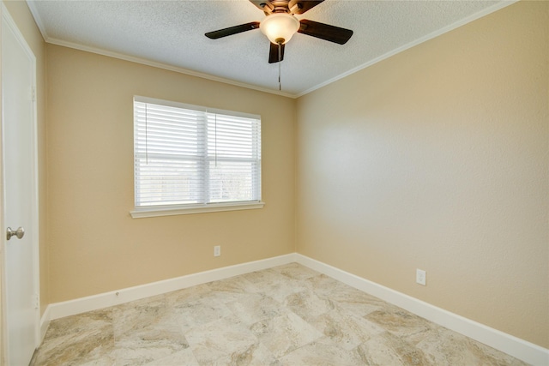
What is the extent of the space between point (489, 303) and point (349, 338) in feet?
3.43

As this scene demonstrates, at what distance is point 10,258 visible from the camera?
1.41 m

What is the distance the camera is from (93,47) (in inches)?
93.0

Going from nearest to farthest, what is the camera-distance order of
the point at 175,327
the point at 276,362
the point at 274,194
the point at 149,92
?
1. the point at 276,362
2. the point at 175,327
3. the point at 149,92
4. the point at 274,194

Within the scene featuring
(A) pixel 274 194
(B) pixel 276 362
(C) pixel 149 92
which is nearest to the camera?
(B) pixel 276 362

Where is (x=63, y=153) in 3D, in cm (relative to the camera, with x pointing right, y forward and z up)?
(-186, 229, 26)

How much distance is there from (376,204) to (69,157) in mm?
2938

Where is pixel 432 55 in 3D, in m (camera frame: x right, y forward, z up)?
(1.33, 2.19, 1.08)

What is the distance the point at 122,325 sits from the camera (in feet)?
7.11

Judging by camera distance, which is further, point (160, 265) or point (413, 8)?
point (160, 265)

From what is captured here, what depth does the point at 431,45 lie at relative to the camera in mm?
2195

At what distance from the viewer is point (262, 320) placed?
2250mm

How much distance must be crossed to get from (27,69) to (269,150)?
242 centimetres

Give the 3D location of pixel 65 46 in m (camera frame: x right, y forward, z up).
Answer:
(-1.83, 2.28, 1.20)

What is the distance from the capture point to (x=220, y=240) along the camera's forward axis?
3.16m

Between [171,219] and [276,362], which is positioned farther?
[171,219]

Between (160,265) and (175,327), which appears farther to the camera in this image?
(160,265)

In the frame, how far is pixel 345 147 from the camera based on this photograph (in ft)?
9.89

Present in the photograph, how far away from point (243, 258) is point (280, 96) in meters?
2.25

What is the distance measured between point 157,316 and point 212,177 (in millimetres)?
1512

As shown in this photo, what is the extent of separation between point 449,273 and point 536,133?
3.86 ft

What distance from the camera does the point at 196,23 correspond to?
6.58 feet

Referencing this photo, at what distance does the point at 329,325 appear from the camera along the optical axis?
216 centimetres
